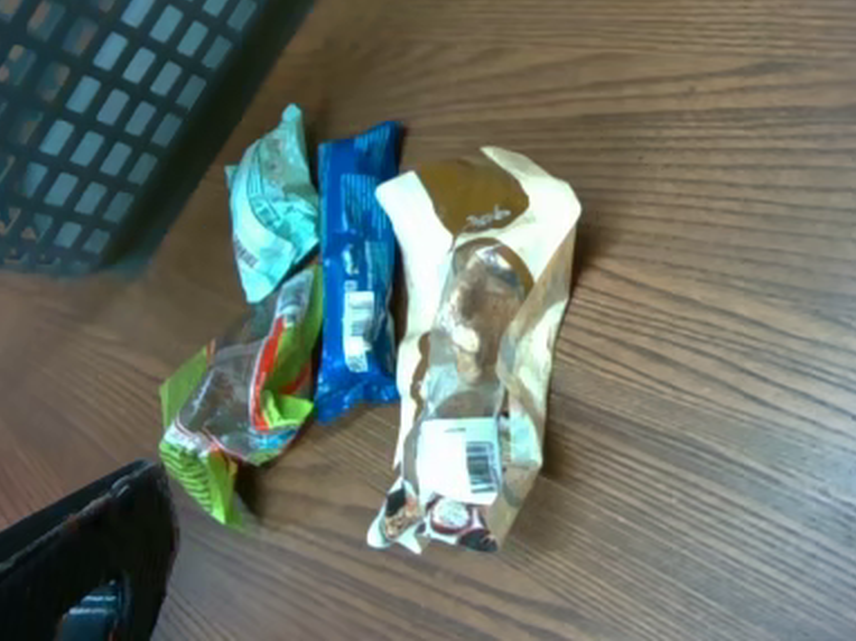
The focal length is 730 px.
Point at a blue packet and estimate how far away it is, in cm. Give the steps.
Position in the image: (357, 160)
Endpoints: (356, 405), (360, 136)
Span in pixels = sqrt((360 - 356)^2 + (405 - 136)^2) = 269 px
Actual span ≈ 17.1 cm
Distance = focal length * actual span / span in pixels = 730 * 17.1 / 269 = 46.4 cm
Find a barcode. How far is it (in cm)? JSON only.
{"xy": [480, 462], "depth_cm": 33.0}
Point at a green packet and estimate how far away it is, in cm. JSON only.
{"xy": [238, 395], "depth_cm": 42.5}
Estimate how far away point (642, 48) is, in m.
0.41
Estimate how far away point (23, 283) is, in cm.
73.5
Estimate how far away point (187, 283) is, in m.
0.58
